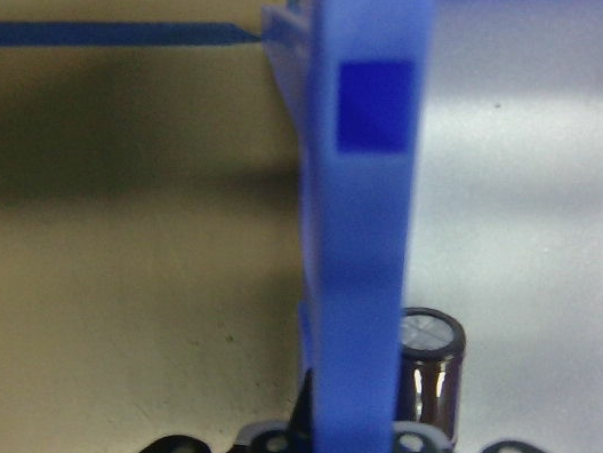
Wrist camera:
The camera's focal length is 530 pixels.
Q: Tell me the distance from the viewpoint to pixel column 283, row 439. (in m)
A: Approx. 0.114 m.
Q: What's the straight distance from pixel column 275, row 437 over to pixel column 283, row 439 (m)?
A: Approx. 0.002 m.
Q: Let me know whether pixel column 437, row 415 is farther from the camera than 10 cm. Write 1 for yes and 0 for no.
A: 1
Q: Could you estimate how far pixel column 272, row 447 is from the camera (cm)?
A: Approx. 11.1 cm.
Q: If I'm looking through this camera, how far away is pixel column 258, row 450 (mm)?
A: Approx. 109 mm.
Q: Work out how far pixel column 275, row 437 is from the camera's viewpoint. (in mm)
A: Approx. 115 mm.
